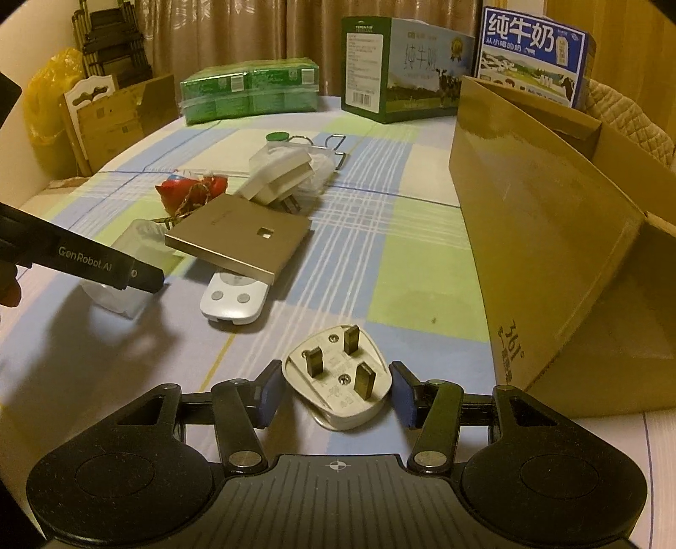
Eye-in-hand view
The spot at pixel (x=390, y=165) sits 36.8 centimetres from the camera.
Relative to the camera, the spot at pixel (x=377, y=209) sits at a depth of 29.4 centimetres.
Measured from the camera, the closer of the spot at pixel (x=519, y=195) and the spot at pixel (x=138, y=102) is the spot at pixel (x=519, y=195).
Between the spot at pixel (x=215, y=47) and the spot at pixel (x=134, y=157), the object deeper in the scene is the spot at pixel (x=215, y=47).
